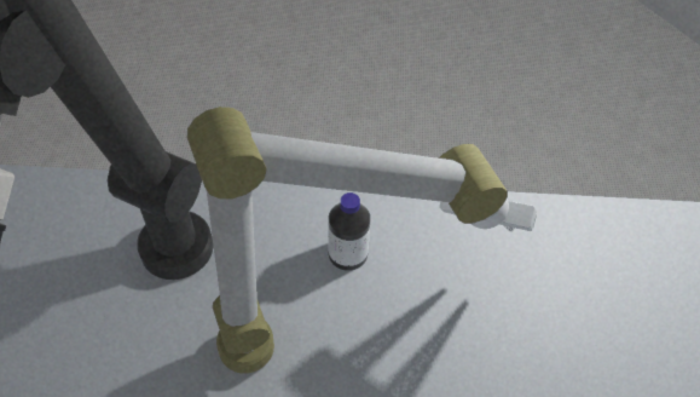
- the depth at the bottle at (348, 232)? Give it in centimetres.
= 106.6
- What is the depth value of the spot at pixel (155, 191)? Give it in centimetres.
= 96.8
- Work out which of the spot at pixel (330, 240) and the spot at pixel (233, 326) is closer to the camera.
= spot at pixel (233, 326)
- In the actual world, the bottle at (348, 232) is how far from the spot at pixel (640, 248)? Give it in centimetres.
= 50.4
- At what distance from the camera does the spot at pixel (640, 248) appear? Give it in centimetres.
= 118.9
- At what distance from the camera does the spot at pixel (530, 111) appear? Give it in centimetres.
= 266.3
- How far away does the spot at pixel (268, 120) sit from the point where this was shot? Give it in centimetres.
= 260.8
- So how far away from us is the spot at pixel (140, 70) in this picture? Give it in centimetres.
= 275.1
